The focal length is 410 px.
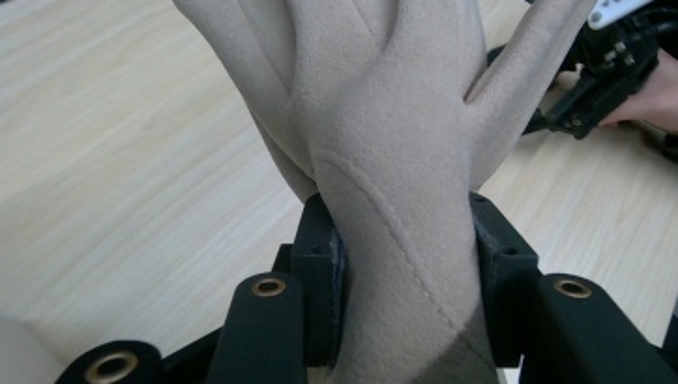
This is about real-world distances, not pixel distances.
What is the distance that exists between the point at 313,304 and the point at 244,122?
0.936 feet

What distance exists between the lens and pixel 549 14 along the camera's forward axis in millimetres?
96

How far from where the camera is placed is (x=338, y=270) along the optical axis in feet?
0.269

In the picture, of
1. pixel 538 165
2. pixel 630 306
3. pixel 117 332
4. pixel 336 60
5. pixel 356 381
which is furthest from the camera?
pixel 538 165

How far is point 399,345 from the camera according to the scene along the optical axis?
0.075 m

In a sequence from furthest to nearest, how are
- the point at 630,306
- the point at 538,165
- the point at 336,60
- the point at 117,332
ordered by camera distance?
the point at 538,165, the point at 630,306, the point at 117,332, the point at 336,60

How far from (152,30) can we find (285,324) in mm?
383

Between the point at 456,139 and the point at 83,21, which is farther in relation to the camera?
the point at 83,21

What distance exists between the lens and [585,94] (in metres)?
0.322

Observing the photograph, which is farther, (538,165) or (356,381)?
(538,165)

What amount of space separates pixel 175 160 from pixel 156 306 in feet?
0.363

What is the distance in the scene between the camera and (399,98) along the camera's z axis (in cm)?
8.8

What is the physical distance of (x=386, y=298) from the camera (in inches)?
3.06

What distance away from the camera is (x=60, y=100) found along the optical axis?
1.079ft

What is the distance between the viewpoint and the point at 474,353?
73 millimetres

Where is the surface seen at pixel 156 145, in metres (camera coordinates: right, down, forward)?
(-0.141, -0.036, 0.323)

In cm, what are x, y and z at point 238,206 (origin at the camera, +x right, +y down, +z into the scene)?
(-7.5, 1.1, 30.9)

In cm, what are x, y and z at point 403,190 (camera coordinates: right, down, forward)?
(1.3, 0.0, 8.2)

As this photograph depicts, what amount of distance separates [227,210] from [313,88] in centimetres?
22.9

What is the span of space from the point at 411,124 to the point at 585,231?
32.5 cm

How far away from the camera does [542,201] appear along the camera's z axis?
1.140 ft

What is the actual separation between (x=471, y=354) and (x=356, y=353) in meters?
0.021

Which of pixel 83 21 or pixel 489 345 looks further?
pixel 83 21
